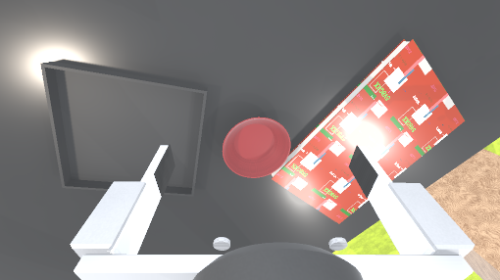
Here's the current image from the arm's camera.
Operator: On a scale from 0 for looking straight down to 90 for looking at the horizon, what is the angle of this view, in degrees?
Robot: 28
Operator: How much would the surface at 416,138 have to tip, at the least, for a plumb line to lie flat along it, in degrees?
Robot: 90
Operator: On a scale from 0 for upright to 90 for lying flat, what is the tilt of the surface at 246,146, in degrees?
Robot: 90
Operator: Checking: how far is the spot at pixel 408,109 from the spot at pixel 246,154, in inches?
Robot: 8.7
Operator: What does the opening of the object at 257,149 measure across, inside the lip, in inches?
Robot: 3.2
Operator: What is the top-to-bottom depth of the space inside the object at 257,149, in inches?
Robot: 0.8
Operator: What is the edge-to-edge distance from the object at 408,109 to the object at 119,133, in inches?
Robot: 4.0
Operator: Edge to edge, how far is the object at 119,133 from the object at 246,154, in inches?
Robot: 1.1
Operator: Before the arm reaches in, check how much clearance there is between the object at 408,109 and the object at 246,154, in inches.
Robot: 0.6
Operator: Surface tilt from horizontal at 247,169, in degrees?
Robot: 53
